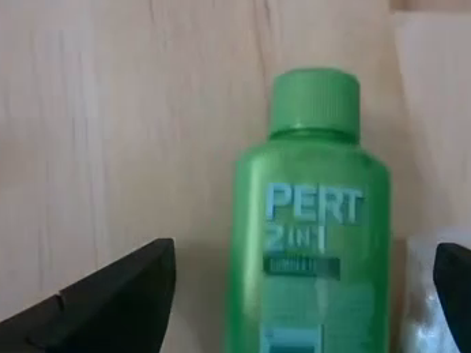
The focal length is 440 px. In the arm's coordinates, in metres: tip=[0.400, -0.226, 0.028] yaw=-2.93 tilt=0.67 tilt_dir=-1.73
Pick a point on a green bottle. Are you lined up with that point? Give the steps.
Green bottle: pixel (309, 251)
Going straight down, the gripper lands at: (306, 269)
Gap right in the picture ≈ -0.006 m
Gap up in the picture ≈ 0.002 m
Picture right, in the arm's axes = (cos(yaw), sin(yaw)) = (cos(-2.93), sin(-2.93)) = (-0.978, -0.210)
Picture up, in the arm's axes = (-sin(yaw), cos(yaw)) = (0.210, -0.978)
Move = gap right × picture right + gap up × picture up = -0.006 × (-0.978, -0.210) + 0.002 × (0.210, -0.978) = (0.006, -0.001) m
New position = tip + move = (0.400, -0.226) + (0.006, -0.001) = (0.406, -0.227) m
Distance to move = √(0.006² + (-0.001)²) = 0.006 m
Lined up (within 0.02 m)? 0.006 < 0.02, so yes
